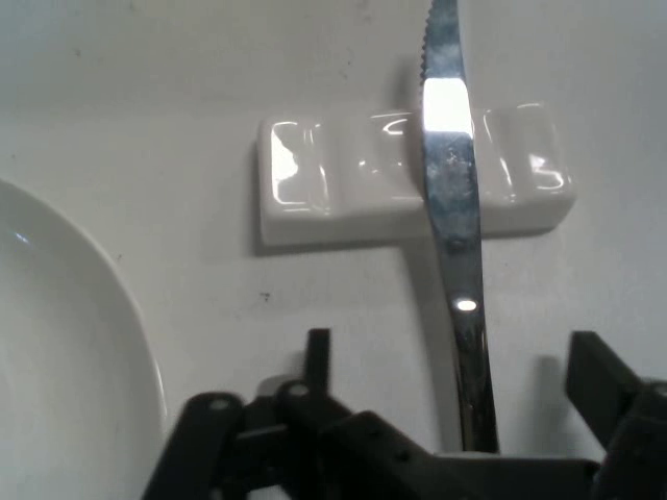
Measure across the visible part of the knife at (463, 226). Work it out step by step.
True span ≈ 1.5 cm
Endpoints: (433, 229), (480, 225)
Span in the image = √((480 - 433)² + (229 - 225)²) = 47 px
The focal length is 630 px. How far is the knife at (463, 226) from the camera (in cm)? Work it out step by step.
Depth = focal length · true span / span in the image = 630 · 1.5 / 47 = 20.1 cm
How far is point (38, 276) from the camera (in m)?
0.201
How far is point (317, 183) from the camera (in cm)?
20.9
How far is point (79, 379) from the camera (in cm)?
19.4
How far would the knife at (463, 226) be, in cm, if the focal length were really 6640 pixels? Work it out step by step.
Depth = focal length · true span / span in the image = 6640 · 1.5 / 47 = 211.9 cm
